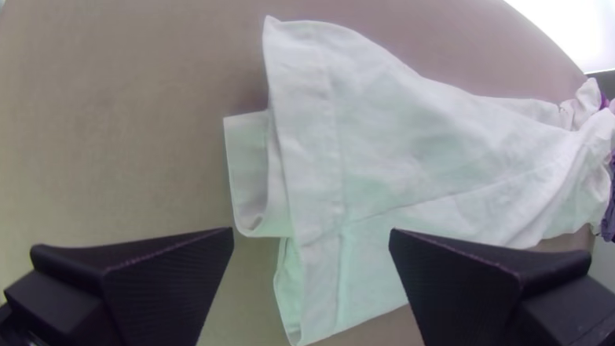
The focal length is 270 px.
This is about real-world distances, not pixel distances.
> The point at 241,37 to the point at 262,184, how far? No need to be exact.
About 4 inches.
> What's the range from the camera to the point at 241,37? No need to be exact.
About 6 inches.
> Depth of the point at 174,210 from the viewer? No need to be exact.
About 6 inches.
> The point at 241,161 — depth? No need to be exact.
About 6 inches.
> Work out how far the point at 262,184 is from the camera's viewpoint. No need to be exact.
About 6 inches.
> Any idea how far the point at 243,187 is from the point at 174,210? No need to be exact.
About 2 inches.
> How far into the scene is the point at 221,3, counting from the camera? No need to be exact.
About 6 inches.
